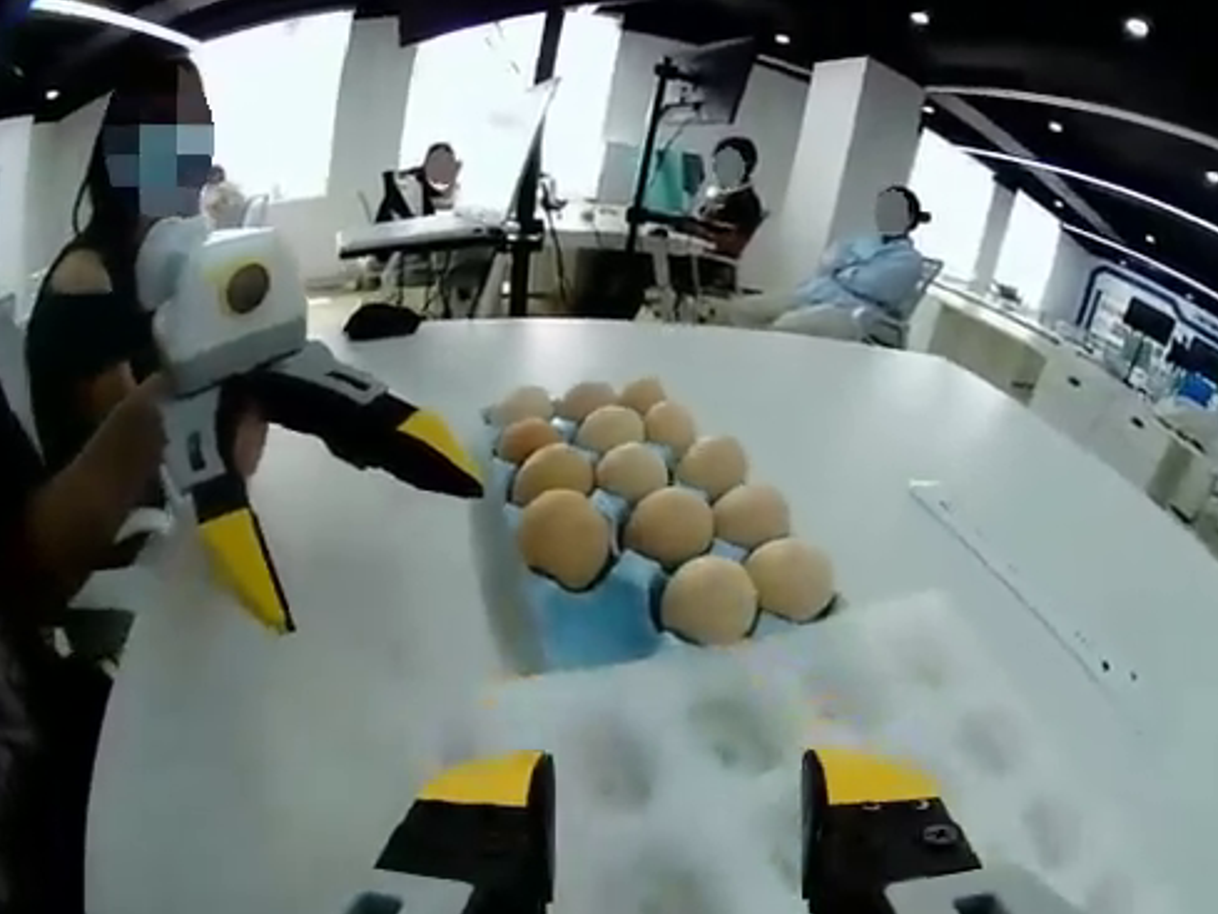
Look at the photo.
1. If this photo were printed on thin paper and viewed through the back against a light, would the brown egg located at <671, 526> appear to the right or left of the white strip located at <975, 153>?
right
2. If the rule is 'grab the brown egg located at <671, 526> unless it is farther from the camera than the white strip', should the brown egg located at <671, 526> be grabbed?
yes
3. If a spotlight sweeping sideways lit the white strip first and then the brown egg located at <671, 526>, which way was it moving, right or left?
left
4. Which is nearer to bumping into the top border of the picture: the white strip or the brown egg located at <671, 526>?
the white strip
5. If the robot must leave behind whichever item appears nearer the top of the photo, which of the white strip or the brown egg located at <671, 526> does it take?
the brown egg
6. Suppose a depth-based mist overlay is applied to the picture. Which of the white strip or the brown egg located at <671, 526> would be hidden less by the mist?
the brown egg
